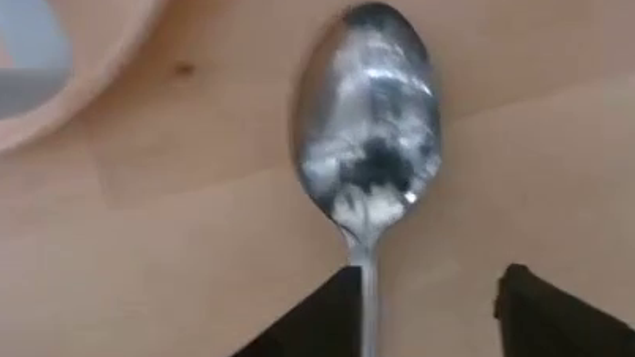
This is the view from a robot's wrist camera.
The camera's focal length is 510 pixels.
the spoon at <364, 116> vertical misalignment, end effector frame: 33 millimetres up
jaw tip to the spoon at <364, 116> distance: 45 millimetres
